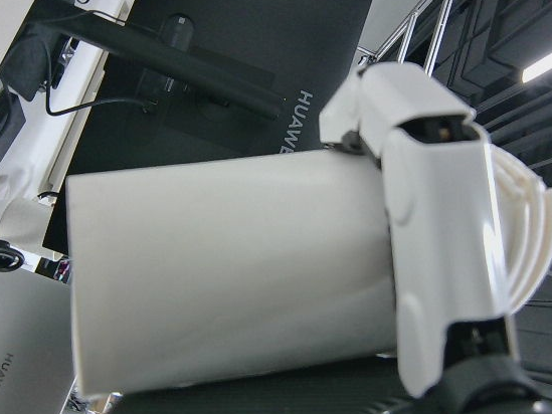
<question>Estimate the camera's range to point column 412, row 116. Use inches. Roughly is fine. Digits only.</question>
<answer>3</answer>
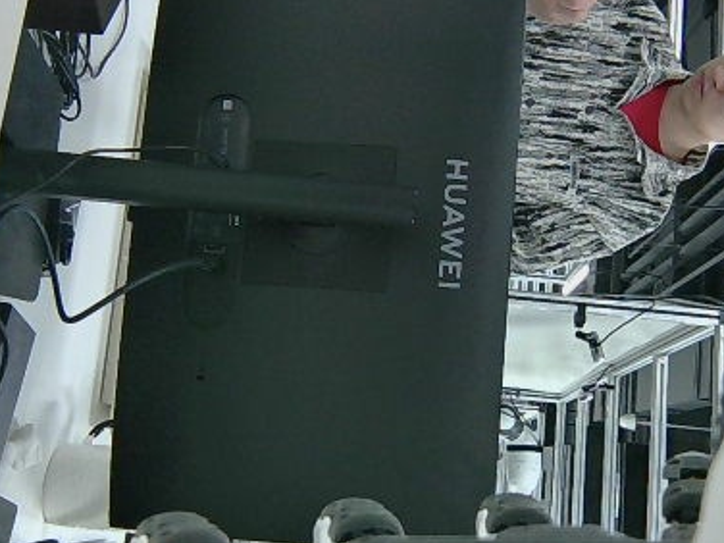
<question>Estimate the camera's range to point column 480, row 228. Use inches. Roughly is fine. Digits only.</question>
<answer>28</answer>
